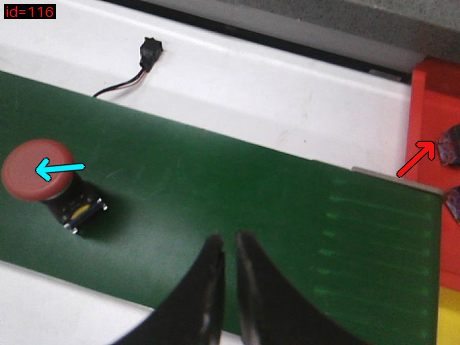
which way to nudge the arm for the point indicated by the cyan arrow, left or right Left
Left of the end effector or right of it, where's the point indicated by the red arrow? Right
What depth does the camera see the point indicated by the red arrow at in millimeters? 381 millimeters
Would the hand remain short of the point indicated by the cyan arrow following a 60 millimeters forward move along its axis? Yes
